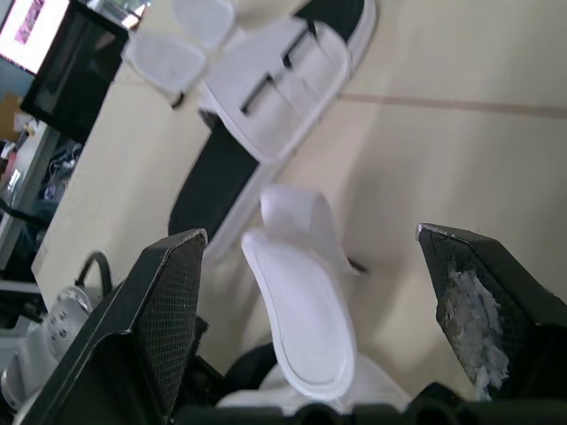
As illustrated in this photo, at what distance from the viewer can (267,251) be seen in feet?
0.487

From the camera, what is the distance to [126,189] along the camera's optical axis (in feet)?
1.594

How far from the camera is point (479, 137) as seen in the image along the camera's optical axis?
0.187 meters

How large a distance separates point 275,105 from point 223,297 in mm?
155

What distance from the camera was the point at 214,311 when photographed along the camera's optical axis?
0.932 feet

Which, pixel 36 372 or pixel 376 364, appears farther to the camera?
pixel 36 372

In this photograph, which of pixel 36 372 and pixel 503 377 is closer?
pixel 503 377

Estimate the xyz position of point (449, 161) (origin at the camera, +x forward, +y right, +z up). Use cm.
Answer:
(19.3, 9.2, 3.0)

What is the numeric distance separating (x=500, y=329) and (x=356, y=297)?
14.0 centimetres

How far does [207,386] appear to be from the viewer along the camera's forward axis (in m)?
0.223

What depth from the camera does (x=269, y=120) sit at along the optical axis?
238mm

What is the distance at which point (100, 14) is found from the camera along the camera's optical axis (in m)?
1.145

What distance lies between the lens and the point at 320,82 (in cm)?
24.2

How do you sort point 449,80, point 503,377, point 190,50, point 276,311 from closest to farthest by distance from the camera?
point 503,377 → point 276,311 → point 449,80 → point 190,50

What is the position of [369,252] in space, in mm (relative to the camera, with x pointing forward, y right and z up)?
(207, 50, -22)

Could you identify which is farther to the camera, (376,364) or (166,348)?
(376,364)

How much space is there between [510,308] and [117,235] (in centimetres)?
47.3

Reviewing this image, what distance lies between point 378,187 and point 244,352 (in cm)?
15.0

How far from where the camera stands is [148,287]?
0.217 feet

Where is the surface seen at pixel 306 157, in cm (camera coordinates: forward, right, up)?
(26.9, 1.6, 4.5)

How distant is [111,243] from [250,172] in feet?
0.951

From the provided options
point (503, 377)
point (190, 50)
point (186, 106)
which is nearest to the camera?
point (503, 377)

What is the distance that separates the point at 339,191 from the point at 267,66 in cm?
10.5
